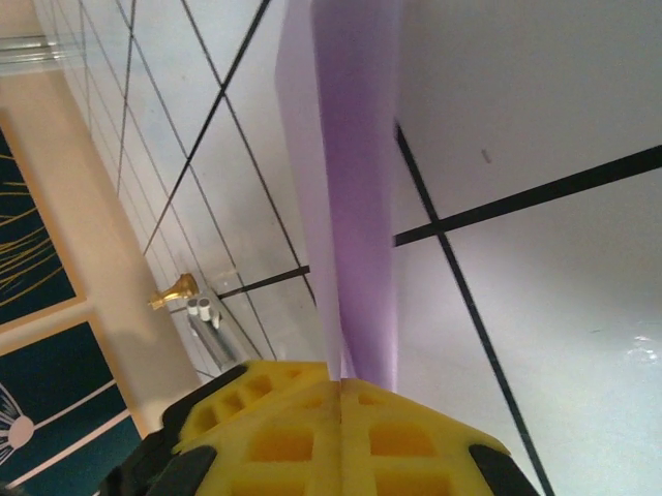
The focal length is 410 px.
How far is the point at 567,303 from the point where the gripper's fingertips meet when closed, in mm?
60

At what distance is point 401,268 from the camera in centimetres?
14.5

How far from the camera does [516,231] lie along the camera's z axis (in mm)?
103

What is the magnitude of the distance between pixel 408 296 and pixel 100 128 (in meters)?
0.55

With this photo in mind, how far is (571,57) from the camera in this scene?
7.9 centimetres

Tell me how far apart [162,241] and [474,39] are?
44.6 centimetres

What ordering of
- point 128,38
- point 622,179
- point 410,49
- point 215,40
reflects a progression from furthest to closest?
1. point 128,38
2. point 215,40
3. point 410,49
4. point 622,179

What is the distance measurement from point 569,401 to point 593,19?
0.299ft

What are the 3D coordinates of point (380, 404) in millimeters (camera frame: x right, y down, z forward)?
(9, 29, 78)

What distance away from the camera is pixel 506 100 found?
92 millimetres

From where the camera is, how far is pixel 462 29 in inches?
3.72

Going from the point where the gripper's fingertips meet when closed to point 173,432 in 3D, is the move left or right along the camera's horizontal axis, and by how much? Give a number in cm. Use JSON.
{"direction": "left", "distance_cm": 6.3}

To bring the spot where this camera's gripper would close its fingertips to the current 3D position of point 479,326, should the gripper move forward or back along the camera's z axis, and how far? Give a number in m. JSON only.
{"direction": "forward", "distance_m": 0.032}

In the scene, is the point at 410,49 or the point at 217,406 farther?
the point at 217,406

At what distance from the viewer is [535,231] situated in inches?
3.88

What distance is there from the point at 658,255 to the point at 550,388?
4.9 centimetres

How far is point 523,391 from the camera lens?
0.12 meters

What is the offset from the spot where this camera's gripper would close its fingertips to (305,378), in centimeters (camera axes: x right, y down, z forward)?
(-1.2, 1.4, 6.4)

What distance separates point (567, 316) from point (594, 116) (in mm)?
48

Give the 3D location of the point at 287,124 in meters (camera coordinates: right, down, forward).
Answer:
(-0.018, -0.052, 0.166)

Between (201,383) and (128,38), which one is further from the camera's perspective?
(201,383)

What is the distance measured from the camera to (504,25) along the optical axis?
8.7 cm

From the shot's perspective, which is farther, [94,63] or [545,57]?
[94,63]

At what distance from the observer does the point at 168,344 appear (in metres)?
0.69

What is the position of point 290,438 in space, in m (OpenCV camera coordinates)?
(-0.007, 0.033, 0.071)

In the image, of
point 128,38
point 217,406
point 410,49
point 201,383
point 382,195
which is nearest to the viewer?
point 410,49
